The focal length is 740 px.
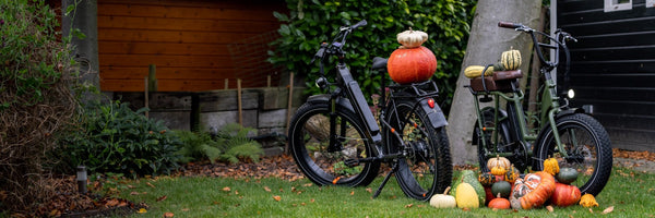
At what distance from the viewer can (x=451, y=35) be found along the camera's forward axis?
31.3 ft

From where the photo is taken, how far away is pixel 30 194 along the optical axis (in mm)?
4516

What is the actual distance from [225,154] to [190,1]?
2.48 m

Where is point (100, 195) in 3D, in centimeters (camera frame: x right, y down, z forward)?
(-167, 64, 543)

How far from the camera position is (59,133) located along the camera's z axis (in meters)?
4.56

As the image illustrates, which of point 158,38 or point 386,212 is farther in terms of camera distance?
point 158,38

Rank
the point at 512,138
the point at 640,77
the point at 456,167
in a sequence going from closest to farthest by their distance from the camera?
the point at 512,138
the point at 456,167
the point at 640,77

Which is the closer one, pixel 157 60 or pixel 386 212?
pixel 386 212

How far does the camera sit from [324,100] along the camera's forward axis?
233 inches

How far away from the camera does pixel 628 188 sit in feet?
19.6

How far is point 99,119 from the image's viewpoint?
680cm

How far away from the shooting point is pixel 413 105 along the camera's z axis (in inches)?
206

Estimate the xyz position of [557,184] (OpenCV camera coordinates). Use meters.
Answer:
(1.52, 0.50, 4.90)

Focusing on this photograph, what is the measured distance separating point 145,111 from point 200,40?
1.75 meters

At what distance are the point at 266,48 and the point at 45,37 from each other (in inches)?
209

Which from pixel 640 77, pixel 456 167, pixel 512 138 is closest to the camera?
pixel 512 138

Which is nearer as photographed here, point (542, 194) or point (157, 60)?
point (542, 194)

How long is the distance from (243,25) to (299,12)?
3.99ft

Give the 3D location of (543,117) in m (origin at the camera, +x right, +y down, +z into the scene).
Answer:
(1.57, 0.06, 5.37)

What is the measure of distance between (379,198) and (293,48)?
152 inches

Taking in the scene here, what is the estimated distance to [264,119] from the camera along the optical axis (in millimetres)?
9078

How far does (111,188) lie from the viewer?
19.6ft

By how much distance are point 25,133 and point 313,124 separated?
3.87 metres
